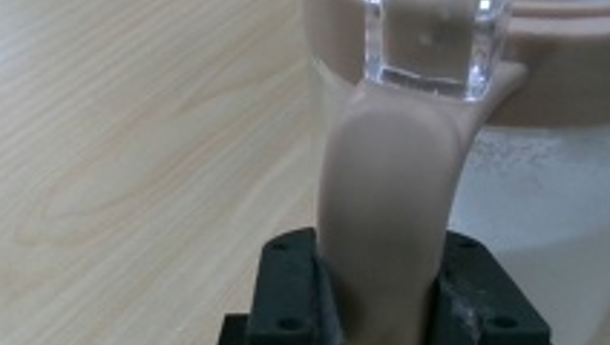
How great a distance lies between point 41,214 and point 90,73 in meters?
0.10

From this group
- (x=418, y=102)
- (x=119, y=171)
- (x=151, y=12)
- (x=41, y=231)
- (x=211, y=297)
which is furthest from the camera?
(x=151, y=12)

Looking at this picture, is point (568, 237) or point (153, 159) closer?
point (568, 237)

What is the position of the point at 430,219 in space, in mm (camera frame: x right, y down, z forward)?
(15, 6, 74)

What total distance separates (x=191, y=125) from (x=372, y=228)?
0.18 metres

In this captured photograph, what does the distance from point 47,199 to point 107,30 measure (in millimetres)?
132

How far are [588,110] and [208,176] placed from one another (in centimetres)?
14.9

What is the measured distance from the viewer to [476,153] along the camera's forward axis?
0.11 metres

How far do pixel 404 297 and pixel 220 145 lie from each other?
0.534 ft

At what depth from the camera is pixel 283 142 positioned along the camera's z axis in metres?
0.23

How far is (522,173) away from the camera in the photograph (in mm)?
106

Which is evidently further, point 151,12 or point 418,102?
point 151,12

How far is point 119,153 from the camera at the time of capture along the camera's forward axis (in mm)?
233

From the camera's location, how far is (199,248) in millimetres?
191

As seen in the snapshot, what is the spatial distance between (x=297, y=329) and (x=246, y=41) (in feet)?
0.81

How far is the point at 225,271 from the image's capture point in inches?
7.20

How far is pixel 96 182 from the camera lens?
220 mm

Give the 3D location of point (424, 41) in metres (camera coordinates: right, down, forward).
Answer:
(0.013, -0.014, 0.068)

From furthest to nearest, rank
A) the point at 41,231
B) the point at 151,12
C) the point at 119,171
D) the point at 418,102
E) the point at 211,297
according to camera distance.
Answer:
the point at 151,12 > the point at 119,171 > the point at 41,231 > the point at 211,297 > the point at 418,102

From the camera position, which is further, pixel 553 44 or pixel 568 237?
pixel 568 237

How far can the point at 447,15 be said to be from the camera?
66mm

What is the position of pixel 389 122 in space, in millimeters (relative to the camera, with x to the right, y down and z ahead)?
(9, -5, 70)

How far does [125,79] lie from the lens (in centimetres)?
27.9
